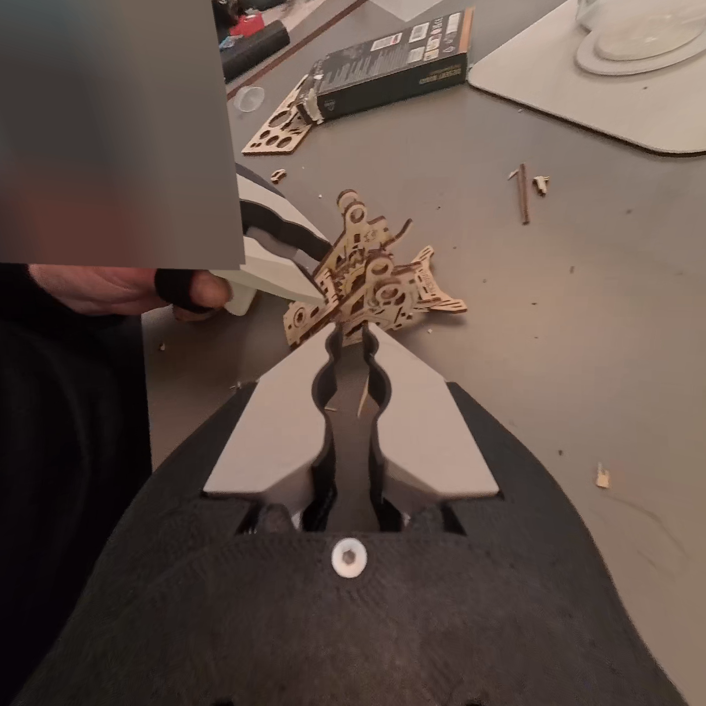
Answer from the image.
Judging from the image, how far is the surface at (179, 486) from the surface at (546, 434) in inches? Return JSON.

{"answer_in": 5.9}

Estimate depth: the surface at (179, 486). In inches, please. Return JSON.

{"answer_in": 2.5}

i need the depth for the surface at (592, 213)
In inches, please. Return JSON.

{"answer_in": 7.2}

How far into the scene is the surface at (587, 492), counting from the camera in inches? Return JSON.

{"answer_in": 5.0}

